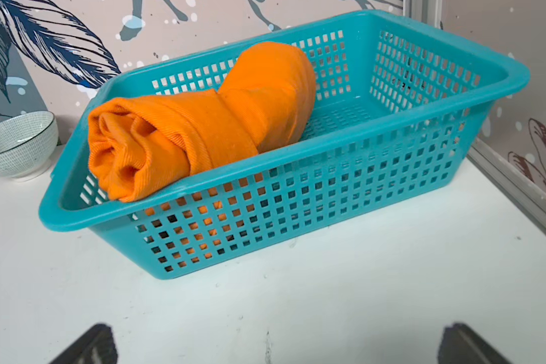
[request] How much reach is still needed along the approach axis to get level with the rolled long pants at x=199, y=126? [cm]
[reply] 14.3 centimeters.
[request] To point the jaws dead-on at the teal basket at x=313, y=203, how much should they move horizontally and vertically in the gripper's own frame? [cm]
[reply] 3.0 centimeters right, 7.3 centimeters down.
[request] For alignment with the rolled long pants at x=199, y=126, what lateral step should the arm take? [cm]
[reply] 5.2 centimeters left.
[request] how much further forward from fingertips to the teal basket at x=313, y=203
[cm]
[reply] 16.5 centimeters.
